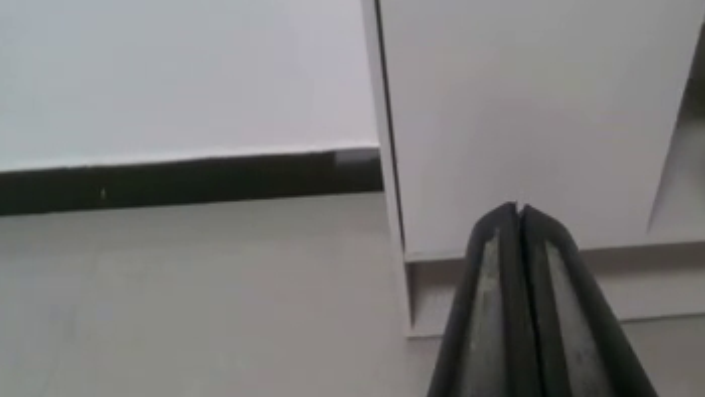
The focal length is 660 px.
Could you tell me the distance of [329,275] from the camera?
0.705 meters

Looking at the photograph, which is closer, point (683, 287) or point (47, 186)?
point (683, 287)

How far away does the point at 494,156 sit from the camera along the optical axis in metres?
0.479

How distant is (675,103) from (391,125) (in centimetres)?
20.3

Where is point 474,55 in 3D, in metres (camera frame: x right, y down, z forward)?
(0.079, -0.092, 0.425)

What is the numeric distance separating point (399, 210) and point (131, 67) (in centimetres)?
33.7

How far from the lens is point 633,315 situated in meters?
0.616

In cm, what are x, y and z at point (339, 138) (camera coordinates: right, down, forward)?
(-1.2, -6.6, 74.5)

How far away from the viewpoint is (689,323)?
0.612 metres

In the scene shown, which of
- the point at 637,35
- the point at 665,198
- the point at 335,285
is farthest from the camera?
the point at 335,285

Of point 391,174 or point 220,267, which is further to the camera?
point 220,267

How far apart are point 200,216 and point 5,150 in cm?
20.5

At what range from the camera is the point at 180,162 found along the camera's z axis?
2.505ft

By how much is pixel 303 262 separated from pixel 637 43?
1.387ft

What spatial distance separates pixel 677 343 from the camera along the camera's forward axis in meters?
0.597

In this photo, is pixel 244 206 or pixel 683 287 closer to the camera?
pixel 683 287

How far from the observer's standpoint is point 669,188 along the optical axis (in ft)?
1.860

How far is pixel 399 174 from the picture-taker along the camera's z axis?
491 mm

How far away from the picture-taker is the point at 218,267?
0.730m

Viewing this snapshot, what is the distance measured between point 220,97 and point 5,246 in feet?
0.972

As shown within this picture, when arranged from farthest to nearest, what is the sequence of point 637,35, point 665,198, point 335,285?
point 335,285 → point 665,198 → point 637,35

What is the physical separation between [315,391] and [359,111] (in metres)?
0.298

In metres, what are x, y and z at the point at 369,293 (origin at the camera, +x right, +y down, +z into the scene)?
(0.019, 0.098, 0.682)
